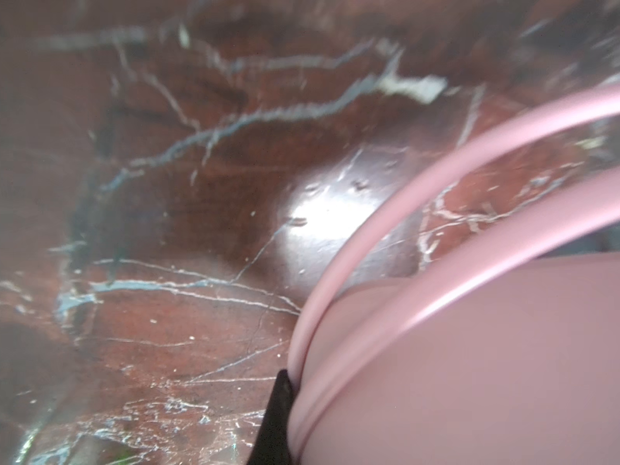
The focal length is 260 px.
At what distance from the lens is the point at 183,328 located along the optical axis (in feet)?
0.362

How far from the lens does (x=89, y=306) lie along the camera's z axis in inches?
3.68

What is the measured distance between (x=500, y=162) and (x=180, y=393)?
179 millimetres

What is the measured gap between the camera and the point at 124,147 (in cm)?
7.0

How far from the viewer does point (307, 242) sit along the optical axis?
0.102 meters

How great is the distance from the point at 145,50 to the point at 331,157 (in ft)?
0.183

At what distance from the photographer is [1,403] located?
4.28 inches

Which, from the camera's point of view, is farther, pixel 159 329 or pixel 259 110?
pixel 159 329

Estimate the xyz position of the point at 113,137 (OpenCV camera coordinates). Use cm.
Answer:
(-5.3, -2.4, 6.8)

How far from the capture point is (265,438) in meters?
0.063

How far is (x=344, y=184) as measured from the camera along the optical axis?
92mm

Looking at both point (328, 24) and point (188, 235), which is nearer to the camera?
point (328, 24)

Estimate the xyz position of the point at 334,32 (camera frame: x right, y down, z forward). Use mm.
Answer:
(6, -49, 68)

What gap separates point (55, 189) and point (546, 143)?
16.8 centimetres

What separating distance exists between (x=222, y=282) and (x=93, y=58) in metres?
0.073

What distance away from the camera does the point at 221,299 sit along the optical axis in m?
0.107

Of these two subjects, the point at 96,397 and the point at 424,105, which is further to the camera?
the point at 96,397
